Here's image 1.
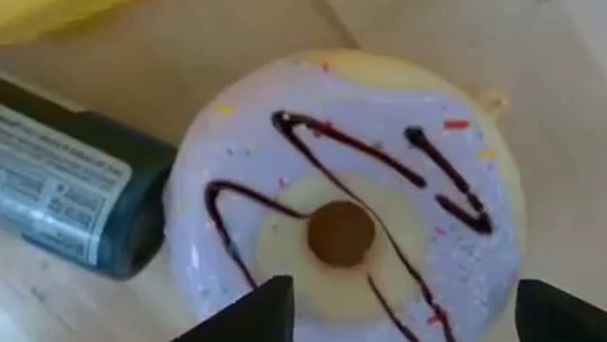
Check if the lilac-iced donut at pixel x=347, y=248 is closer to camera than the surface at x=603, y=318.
No.
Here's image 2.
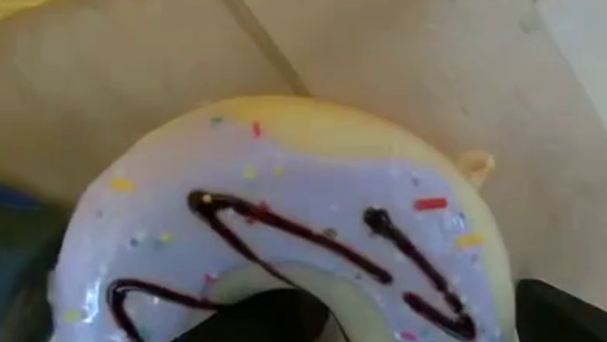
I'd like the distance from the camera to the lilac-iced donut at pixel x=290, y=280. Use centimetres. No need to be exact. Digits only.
8
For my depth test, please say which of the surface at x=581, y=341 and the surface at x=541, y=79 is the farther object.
surface at x=541, y=79
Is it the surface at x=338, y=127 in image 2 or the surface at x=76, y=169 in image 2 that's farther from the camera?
surface at x=76, y=169 in image 2
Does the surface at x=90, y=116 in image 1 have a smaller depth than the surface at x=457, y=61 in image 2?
No.
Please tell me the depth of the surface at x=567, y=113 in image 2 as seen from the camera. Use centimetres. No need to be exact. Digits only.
9
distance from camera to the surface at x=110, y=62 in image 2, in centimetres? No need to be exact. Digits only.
10
